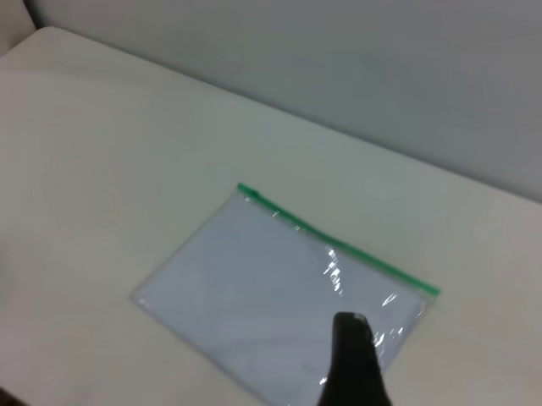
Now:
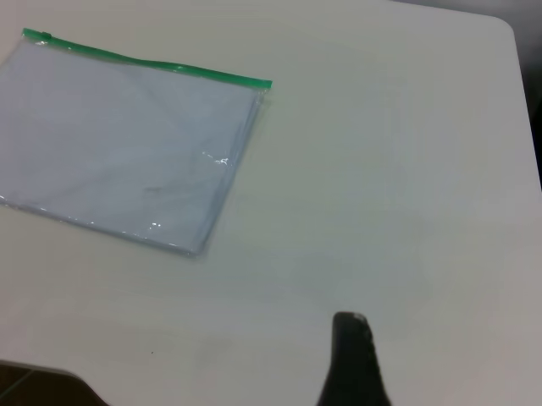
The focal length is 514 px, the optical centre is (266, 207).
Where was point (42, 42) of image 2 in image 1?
[248, 199]
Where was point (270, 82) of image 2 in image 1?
[438, 291]
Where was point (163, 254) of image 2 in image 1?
out of view
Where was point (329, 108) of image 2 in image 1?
[493, 336]
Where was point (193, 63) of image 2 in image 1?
[371, 250]
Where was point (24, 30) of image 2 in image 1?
[239, 185]
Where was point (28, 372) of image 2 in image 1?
out of view
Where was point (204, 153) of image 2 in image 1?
hidden
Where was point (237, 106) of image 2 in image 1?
[402, 307]
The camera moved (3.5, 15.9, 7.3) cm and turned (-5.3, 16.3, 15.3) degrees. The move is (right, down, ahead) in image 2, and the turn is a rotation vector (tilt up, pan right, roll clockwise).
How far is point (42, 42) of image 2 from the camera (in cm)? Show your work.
In image 1: (248, 199)
Lens distortion: small
Corrected for the turn = (248, 199) rotated by (5.3, -16.3, -15.3) degrees = (89, 175)
Shift in y = 175 − 42 = 133 px
Pixels from centre = 175 − 207 = -32 px
Depth = (focal length × move down − pixels from centre × move ahead) / shift = (514 × 15.9 − (-32) × 7.3) / 133 = (8172.6 − (-233.6)) / 133 = 8406.2 / 133 = 63.2 cm
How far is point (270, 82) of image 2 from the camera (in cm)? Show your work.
In image 1: (438, 291)
Lens distortion: small
Corrected for the turn = (438, 291) rotated by (5.3, -16.3, -15.3) degrees = (295, 213)
Shift in y = 213 − 82 = 131 px
Pixels from centre = 213 − 207 = 6 px
Depth = (focal length × move down − pixels from centre × move ahead) / shift = (514 × 15.9 − 6 × 7.3) / 131 = (8172.6 − 43.8) / 131 = 8128.8 / 131 = 62.1 cm
